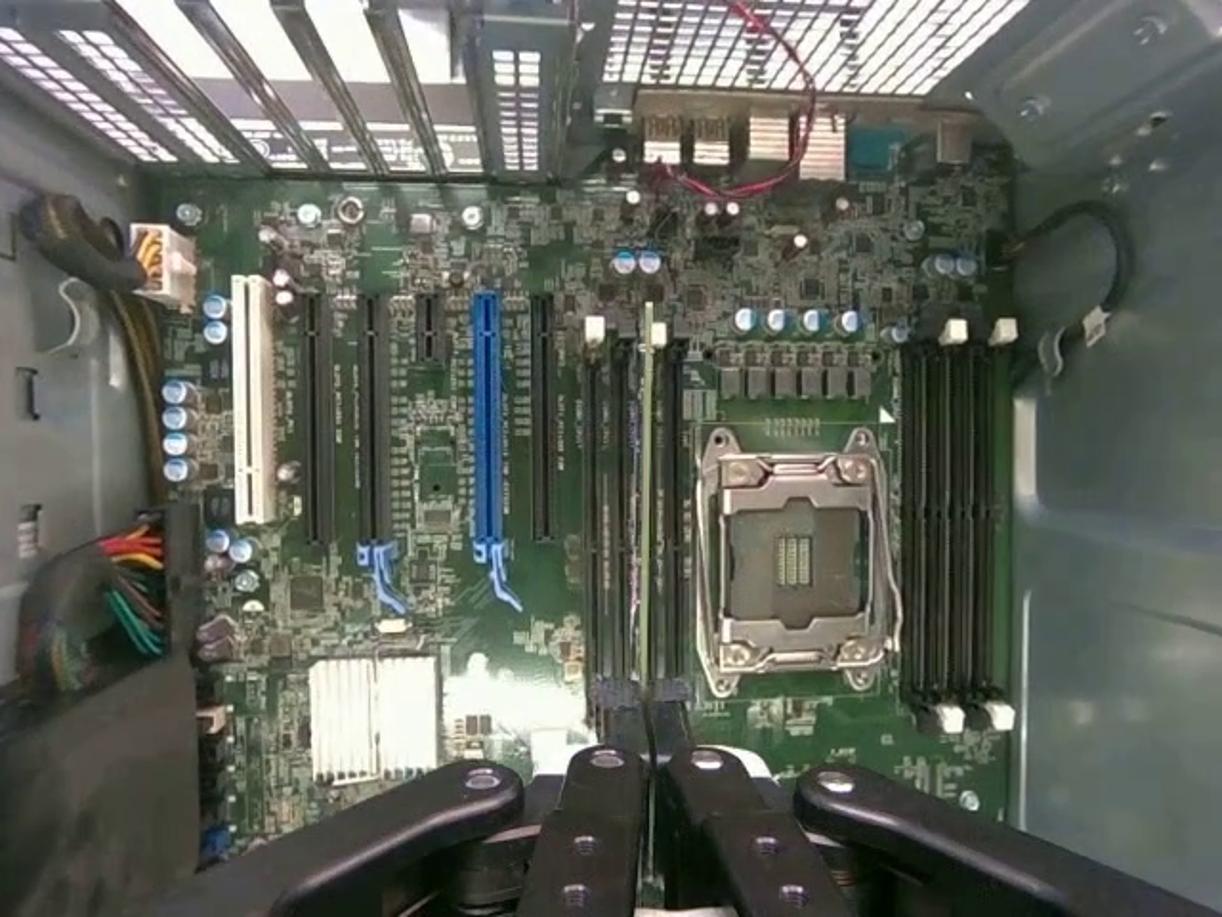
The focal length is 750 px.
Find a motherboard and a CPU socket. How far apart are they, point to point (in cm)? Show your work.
Motherboard: at (520, 444), depth ≈ 28.1 cm
CPU socket: at (795, 574), depth ≈ 29.0 cm
Difference in the image plane ≈ 11.6 cm
Depth difference = 29.0 - 28.1 = 0.9 cm
Distance = √(difference in the image plane² + depth difference²) = √(11.6² + 0.9²) = 11.6 cm
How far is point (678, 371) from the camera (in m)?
0.28
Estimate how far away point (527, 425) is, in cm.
28.1
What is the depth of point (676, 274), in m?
0.29
